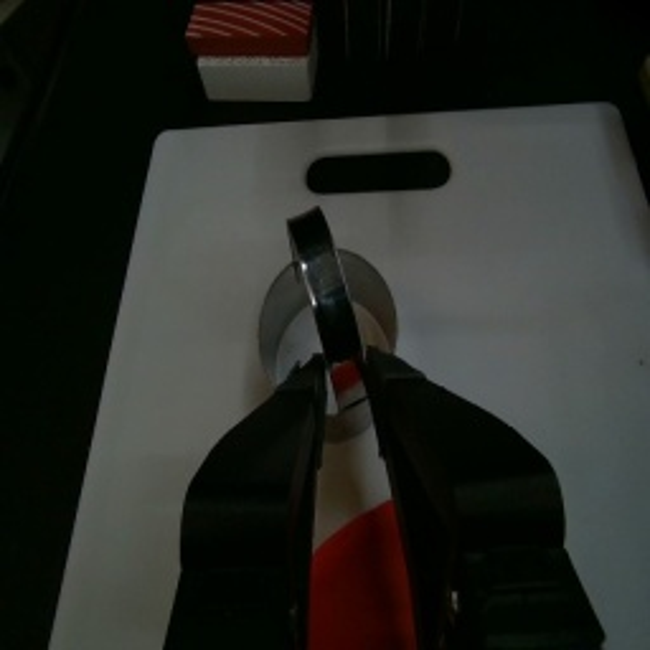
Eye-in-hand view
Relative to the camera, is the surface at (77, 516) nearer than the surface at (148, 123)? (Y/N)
Y
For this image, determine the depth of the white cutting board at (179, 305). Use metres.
0.215 metres
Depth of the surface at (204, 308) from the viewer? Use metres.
0.213 metres
